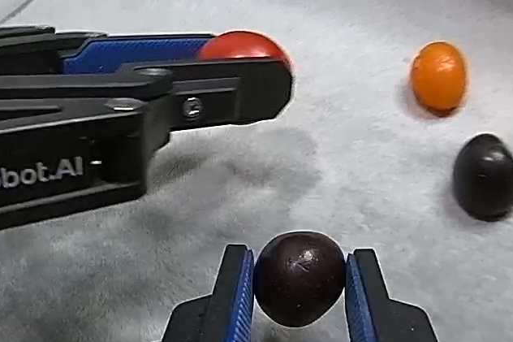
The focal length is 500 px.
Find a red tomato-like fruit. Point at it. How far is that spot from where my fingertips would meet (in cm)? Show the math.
Where the fingertips would meet: at (296, 274), depth ~ 12.9 cm
Red tomato-like fruit: at (238, 42), depth ~ 15.9 cm
Ahead = object depth - fingertip depth = 15.9 - 12.9 = 3.0 cm
Right of the fingertips ~ -1.9 cm
Down from the fingertips ~ -6.7 cm
Total distance = sqrt(ahead**2 + right**2 + down**2) = sqrt(3.0**2 + (-1.9)**2 + (-6.7)**2) = 7.6 cm
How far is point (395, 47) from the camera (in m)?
0.23
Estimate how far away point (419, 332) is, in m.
0.09
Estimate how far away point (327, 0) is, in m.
0.26
